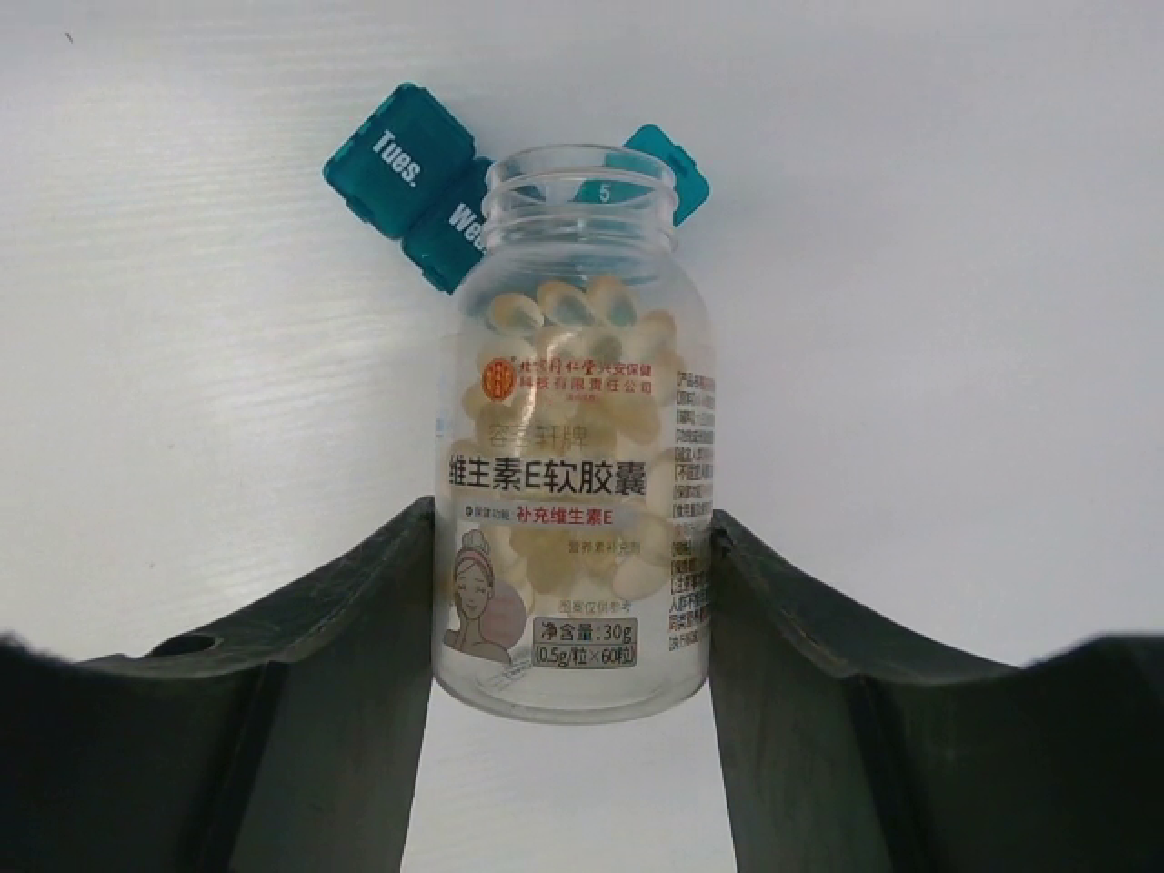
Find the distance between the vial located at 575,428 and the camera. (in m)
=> 0.107 m
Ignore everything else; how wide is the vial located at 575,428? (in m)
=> 0.046 m
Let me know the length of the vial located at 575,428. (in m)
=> 0.091 m
